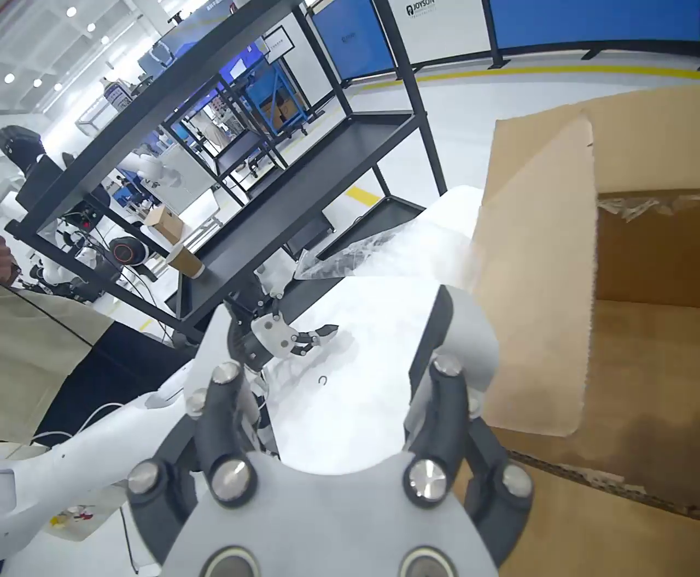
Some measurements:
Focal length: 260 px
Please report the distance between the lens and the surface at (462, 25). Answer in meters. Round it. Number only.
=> 1.95
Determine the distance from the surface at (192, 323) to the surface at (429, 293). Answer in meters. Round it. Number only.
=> 0.51
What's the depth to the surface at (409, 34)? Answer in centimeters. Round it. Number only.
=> 241
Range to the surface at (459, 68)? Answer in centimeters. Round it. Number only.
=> 227
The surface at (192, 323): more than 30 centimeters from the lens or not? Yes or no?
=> Yes
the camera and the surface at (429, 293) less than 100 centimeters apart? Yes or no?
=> Yes
